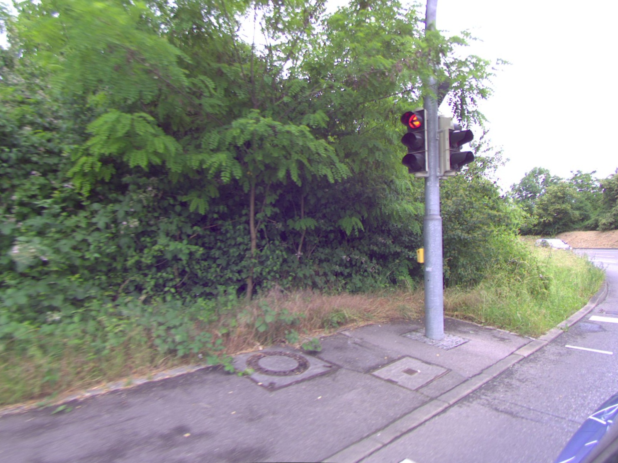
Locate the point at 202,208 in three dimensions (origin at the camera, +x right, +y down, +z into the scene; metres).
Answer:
(-1.48, -0.31, 5.30)

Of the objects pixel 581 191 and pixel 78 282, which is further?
pixel 581 191

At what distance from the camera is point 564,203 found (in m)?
50.2

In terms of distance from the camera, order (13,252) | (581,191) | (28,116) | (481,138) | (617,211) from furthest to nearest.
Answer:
(581,191) → (617,211) → (481,138) → (28,116) → (13,252)

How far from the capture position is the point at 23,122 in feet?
16.5

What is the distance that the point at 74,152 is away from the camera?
4.62m

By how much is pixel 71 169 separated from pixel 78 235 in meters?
0.90

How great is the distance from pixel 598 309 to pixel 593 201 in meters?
54.5

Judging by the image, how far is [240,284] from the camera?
6514mm

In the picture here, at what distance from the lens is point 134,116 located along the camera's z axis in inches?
152

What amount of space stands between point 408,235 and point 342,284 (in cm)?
185

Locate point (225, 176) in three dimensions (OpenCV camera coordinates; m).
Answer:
(-1.11, -0.71, 5.01)

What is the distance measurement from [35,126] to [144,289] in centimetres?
262

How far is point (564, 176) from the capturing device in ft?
178

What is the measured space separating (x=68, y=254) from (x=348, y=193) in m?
4.92

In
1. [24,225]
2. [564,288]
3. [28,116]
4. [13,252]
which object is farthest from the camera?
[564,288]

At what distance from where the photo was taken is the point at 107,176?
5.16m

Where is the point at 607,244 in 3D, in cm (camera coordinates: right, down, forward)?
(3215, 128, 4279)

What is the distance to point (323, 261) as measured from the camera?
277 inches

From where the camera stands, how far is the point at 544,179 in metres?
56.9

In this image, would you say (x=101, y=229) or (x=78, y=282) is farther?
(x=101, y=229)

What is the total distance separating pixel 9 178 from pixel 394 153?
553 centimetres

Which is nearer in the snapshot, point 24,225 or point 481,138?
point 24,225
